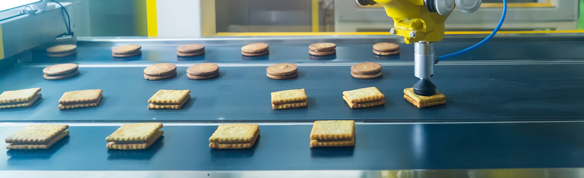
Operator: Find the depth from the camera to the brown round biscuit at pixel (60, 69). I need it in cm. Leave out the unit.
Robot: 94.1
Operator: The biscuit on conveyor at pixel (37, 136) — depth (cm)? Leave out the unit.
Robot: 65.6
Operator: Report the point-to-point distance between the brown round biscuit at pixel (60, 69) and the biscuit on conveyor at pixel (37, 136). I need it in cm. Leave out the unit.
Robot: 30.8
